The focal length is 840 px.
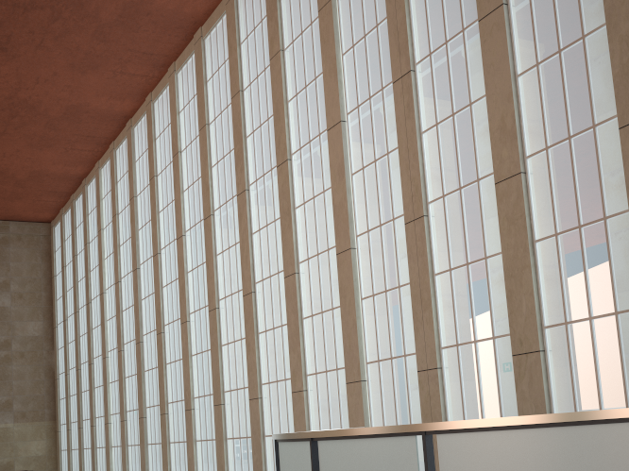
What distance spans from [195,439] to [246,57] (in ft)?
47.6

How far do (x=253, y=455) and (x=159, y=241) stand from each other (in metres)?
13.1

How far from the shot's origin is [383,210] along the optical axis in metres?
21.0

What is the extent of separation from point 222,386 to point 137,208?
1347 cm

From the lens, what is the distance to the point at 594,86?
49.1 ft

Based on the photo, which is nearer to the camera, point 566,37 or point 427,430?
point 427,430

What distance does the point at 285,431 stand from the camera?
2535 cm

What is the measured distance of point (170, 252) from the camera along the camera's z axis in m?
35.9

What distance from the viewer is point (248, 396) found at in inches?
1086

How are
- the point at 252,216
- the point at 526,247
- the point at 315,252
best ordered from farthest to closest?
the point at 252,216
the point at 315,252
the point at 526,247

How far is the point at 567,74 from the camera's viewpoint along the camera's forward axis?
51.2 ft

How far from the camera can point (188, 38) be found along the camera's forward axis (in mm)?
33860

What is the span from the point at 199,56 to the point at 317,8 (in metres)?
9.44

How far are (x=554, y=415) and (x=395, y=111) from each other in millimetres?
13957

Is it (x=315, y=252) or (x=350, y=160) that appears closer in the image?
(x=350, y=160)

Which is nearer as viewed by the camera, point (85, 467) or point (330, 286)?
point (330, 286)

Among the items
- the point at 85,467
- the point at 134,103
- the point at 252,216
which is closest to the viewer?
the point at 252,216

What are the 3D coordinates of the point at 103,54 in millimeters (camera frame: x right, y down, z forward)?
(-8441, -7205, 34772)

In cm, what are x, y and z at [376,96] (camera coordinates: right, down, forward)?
(158, -349, 2157)

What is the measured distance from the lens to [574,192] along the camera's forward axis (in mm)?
15173

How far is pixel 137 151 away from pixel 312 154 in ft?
60.1

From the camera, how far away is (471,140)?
18.0 meters

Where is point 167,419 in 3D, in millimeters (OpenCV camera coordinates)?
(-6266, 7847, 35319)
